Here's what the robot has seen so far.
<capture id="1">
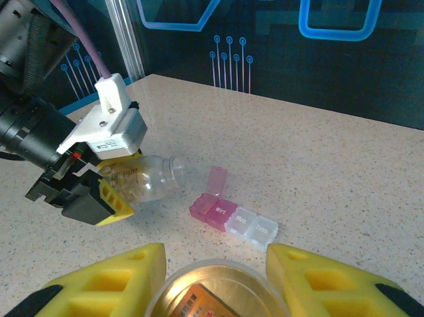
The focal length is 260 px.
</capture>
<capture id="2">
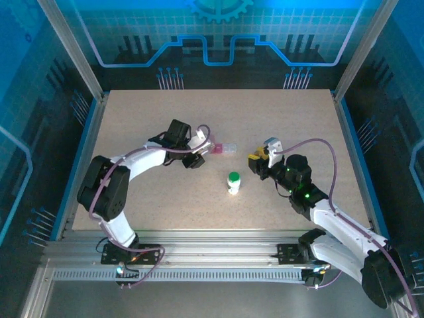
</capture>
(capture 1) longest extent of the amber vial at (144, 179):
7.7 cm.
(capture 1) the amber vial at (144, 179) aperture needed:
4.7 cm.
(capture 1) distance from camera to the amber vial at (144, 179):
26.8 cm.
